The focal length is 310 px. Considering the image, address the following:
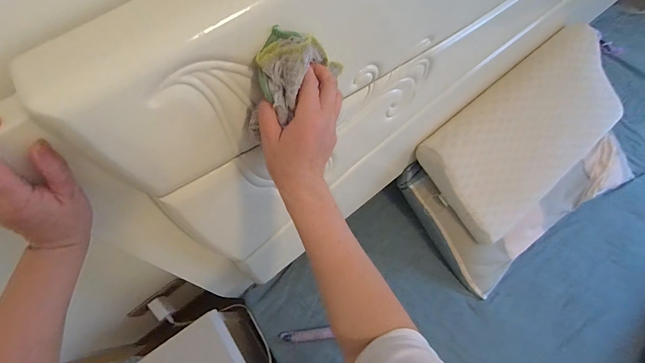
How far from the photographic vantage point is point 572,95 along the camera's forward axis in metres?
0.816

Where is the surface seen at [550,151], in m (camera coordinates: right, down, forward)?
(0.583, -0.078, 0.807)

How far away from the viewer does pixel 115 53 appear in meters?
0.252

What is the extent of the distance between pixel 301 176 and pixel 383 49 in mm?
240

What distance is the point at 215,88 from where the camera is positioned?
305mm

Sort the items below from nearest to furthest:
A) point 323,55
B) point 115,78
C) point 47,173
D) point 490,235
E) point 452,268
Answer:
point 115,78
point 47,173
point 323,55
point 490,235
point 452,268

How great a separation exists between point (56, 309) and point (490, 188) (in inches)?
32.47

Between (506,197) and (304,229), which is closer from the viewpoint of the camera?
(304,229)

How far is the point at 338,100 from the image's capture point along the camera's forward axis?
0.344 meters

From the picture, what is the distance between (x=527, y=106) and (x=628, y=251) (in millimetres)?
562

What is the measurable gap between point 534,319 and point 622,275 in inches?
11.67

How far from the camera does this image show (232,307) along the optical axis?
0.923 m

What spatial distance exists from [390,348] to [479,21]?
0.564 m

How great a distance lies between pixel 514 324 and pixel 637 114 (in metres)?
0.862

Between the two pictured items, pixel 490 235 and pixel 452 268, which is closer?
pixel 490 235

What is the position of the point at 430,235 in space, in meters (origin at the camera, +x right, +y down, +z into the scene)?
(0.303, 0.152, 0.884)

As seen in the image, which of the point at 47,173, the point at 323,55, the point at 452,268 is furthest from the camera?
the point at 452,268

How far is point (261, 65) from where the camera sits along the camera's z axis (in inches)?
11.83

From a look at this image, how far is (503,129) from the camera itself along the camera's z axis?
771 mm

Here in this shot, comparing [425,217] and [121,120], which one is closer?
[121,120]

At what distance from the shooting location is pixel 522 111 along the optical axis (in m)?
0.776

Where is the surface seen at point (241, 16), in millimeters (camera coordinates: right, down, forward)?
(-73, -148, 282)

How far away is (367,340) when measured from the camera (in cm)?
32.2
